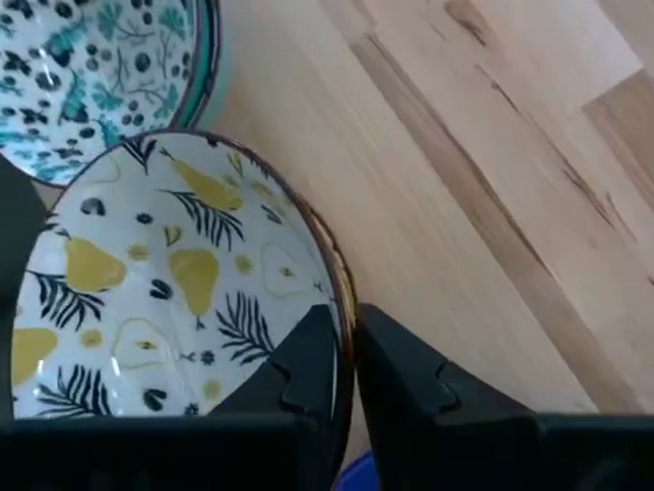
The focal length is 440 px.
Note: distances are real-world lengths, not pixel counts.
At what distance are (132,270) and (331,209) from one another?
100mm

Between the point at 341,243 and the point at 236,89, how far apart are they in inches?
3.68

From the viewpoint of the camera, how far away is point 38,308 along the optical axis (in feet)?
0.44

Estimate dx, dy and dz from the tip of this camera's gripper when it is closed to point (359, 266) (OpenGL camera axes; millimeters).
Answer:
(10, 9, -102)

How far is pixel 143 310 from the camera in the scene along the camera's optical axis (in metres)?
0.14

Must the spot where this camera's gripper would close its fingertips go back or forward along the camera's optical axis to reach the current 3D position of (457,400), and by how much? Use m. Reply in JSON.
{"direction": "back", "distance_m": 0.048}

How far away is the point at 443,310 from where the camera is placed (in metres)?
0.20

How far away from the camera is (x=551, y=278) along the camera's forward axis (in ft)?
0.77

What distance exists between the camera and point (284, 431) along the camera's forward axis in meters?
0.03

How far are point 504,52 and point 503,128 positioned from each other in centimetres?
3.9

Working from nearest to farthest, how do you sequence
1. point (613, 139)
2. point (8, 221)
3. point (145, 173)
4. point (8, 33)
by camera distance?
point (145, 173)
point (8, 33)
point (613, 139)
point (8, 221)

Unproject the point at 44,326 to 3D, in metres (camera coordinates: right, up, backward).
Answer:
(-0.089, -0.026, -0.133)

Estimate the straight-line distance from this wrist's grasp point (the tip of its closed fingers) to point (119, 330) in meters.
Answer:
0.08

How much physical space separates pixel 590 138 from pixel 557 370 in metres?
0.12

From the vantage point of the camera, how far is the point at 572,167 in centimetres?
22.8

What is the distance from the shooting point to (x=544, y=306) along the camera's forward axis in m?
0.24

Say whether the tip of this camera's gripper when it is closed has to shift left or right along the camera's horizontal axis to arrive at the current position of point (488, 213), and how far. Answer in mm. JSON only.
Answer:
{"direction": "right", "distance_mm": 81}

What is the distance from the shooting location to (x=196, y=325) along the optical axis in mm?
142

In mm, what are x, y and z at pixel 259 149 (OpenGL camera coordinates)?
(-34, 48, -219)

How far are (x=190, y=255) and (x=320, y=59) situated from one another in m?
0.12

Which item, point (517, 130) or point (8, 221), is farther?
point (8, 221)

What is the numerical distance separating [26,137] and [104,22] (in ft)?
0.22

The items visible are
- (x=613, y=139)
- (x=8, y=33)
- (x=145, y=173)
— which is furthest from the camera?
(x=613, y=139)

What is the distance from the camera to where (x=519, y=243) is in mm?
236

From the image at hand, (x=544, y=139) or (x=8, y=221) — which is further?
(x=8, y=221)

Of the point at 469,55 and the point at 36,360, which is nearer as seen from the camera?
the point at 36,360

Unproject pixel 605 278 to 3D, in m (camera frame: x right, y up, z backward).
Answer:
(0.140, -0.017, -0.228)
